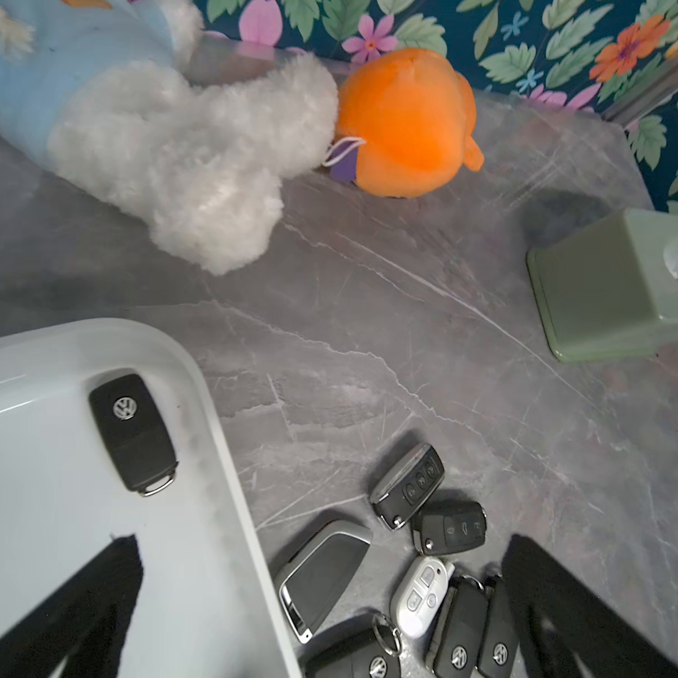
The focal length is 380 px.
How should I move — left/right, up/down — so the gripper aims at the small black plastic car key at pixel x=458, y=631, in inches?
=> Go 3.7 inches to the right and 8.4 inches down.
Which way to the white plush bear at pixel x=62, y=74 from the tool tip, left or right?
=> My answer: left.
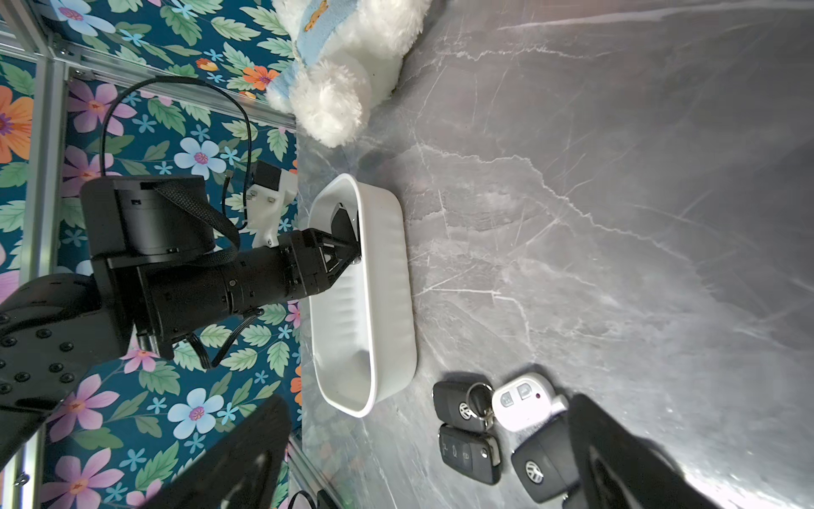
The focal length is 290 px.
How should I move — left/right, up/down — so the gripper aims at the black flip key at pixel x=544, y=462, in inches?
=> Go 3.3 inches to the right and 4.6 inches down.
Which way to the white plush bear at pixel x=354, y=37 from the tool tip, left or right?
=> My answer: left.
